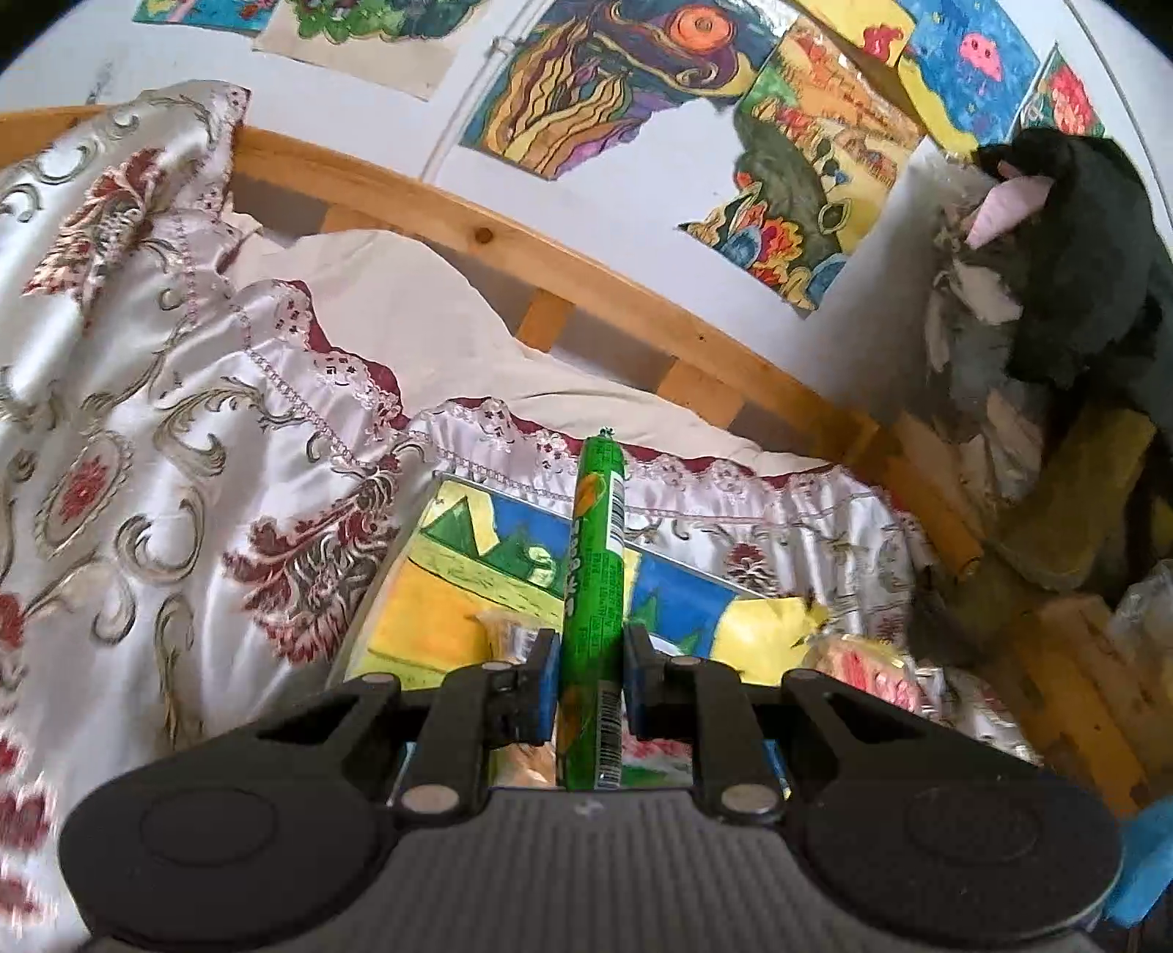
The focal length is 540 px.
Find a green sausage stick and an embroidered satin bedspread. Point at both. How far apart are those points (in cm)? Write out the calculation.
Green sausage stick: pixel (597, 580), depth ≈ 15.8 cm
Embroidered satin bedspread: pixel (146, 410), depth ≈ 24.8 cm
Difference across the image ≈ 28.8 cm
Depth difference = 24.8 - 15.8 = 9.0 cm
Distance = √(difference across the image² + depth difference²) = √(28.8² + 9.0²) = 30.2 cm
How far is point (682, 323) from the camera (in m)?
0.622
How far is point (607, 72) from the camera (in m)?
0.482
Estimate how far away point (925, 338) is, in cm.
67.6
